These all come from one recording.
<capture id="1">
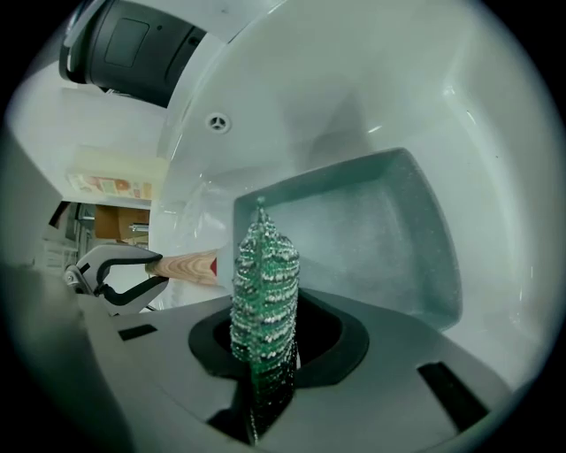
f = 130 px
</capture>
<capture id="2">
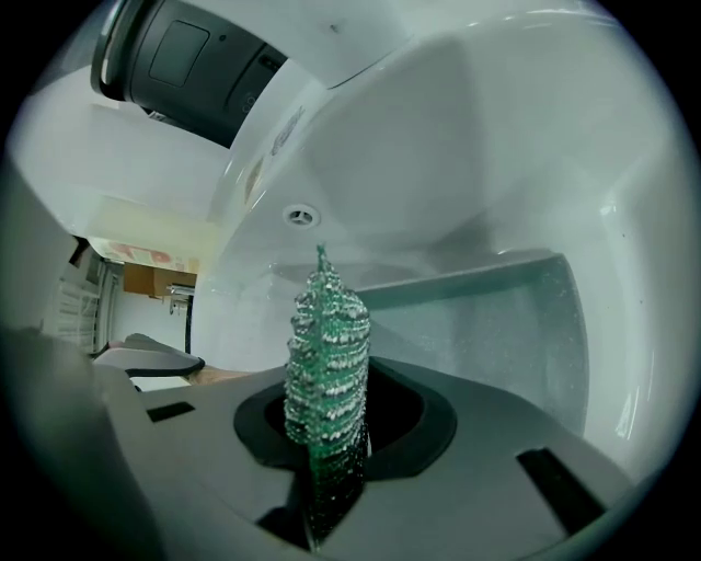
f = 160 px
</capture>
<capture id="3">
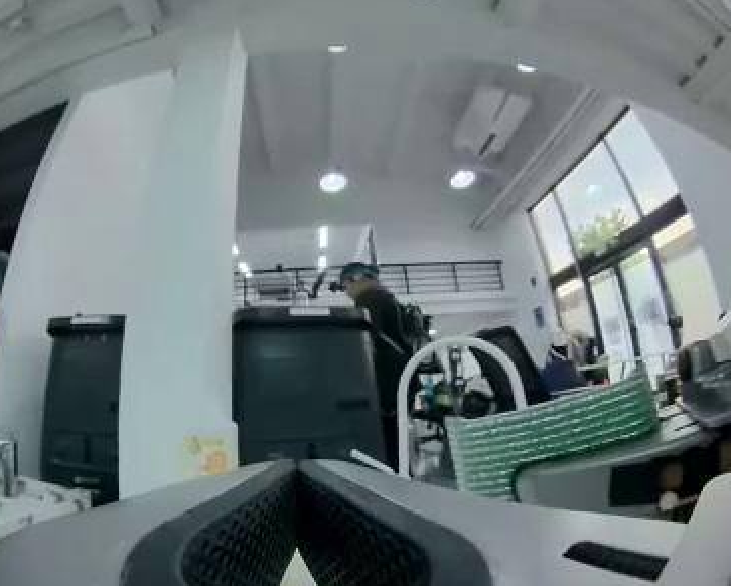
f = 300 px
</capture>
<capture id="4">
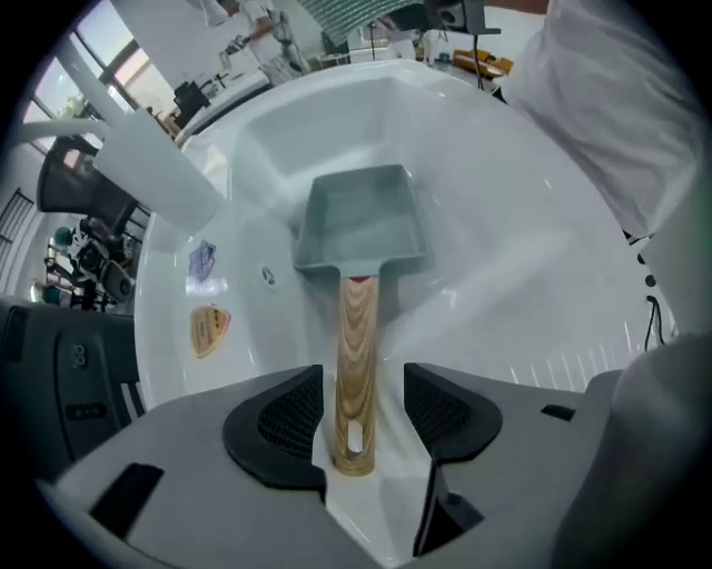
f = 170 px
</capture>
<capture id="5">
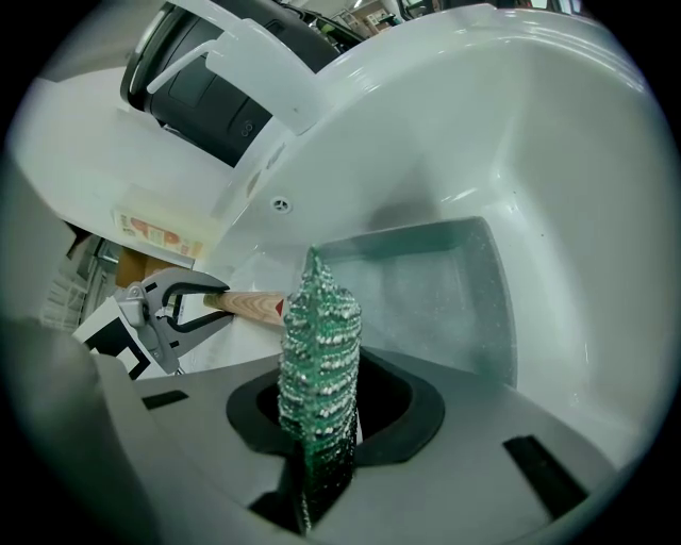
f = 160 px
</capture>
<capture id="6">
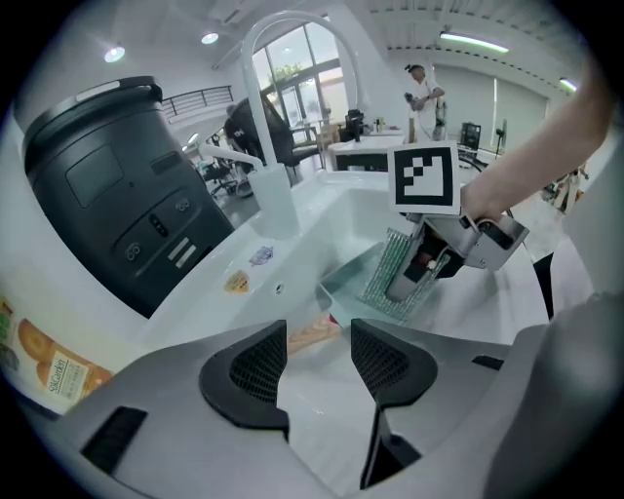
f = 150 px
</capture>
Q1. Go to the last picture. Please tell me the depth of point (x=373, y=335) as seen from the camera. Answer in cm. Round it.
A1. 7

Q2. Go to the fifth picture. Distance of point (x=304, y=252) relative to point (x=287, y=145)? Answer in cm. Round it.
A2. 15

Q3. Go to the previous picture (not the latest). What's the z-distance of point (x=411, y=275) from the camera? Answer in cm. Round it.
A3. 16

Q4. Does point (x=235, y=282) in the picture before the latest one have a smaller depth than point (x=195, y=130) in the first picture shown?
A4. no

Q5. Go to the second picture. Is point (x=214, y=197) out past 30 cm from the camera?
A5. no

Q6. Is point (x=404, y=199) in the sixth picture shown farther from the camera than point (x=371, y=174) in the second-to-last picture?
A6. no

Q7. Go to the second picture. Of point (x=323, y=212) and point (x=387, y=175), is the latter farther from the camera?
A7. no

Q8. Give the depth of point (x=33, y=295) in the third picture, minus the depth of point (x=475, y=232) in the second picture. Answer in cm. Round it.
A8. 68

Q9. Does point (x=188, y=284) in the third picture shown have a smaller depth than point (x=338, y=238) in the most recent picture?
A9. no

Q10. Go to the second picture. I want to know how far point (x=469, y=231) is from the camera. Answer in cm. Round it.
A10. 11

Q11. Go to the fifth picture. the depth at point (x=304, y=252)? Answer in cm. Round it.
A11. 24

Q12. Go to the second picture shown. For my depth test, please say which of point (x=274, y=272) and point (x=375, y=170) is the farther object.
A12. point (x=274, y=272)

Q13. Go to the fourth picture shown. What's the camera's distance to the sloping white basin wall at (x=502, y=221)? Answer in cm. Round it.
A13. 18

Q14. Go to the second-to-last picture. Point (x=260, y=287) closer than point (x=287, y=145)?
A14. no

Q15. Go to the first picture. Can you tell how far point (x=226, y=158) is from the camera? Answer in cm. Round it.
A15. 16

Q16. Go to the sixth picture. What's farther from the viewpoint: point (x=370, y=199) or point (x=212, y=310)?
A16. point (x=370, y=199)

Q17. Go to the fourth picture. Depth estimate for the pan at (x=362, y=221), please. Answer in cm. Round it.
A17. 19

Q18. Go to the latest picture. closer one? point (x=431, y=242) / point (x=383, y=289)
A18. point (x=431, y=242)

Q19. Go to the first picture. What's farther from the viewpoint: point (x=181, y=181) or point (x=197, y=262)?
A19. point (x=181, y=181)

